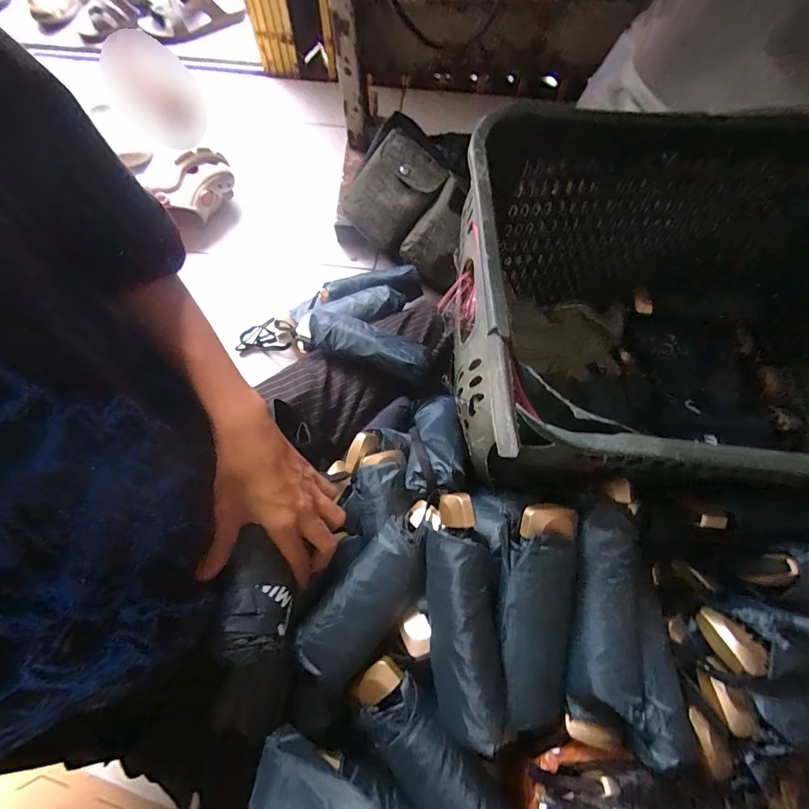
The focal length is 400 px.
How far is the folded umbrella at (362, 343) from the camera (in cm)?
53.2
